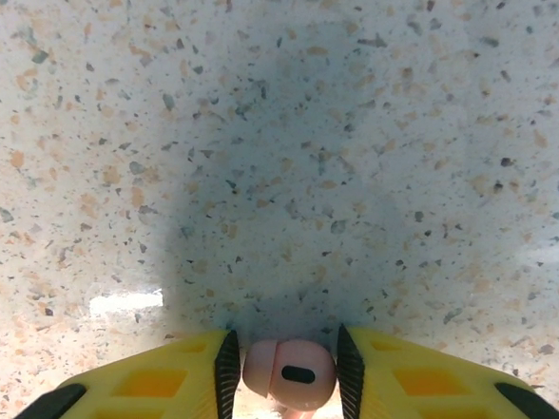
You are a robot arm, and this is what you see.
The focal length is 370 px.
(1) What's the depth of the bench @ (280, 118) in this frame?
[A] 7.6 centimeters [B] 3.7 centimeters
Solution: [A]
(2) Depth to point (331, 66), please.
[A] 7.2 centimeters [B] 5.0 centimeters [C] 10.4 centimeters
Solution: [A]
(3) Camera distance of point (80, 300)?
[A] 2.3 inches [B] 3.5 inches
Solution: [B]
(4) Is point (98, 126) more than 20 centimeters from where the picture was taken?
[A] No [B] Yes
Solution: [A]
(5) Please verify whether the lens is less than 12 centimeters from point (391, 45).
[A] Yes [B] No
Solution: [A]
